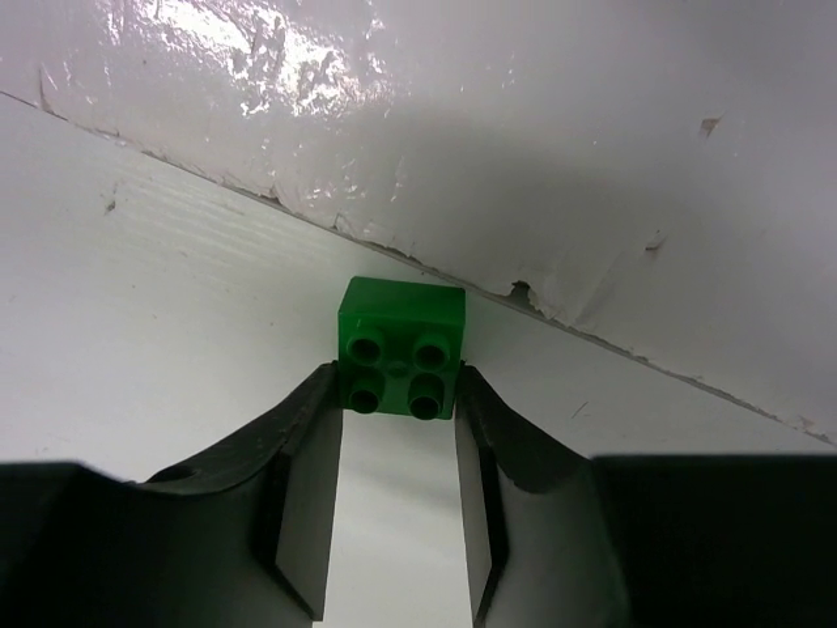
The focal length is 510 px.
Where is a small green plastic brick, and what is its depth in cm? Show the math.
Pixel: (402, 327)
Opposite edges: (391, 412), (405, 283)
Size in the image = sqrt((405 - 391)^2 + (412 - 283)^2) = 130 px
Real size: about 3.5 cm
Depth = focal length * real size / size in the image = 510 * 3.5 / 130 = 13.7 cm
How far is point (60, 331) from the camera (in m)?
0.157
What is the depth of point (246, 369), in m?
0.158
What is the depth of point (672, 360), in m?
0.140
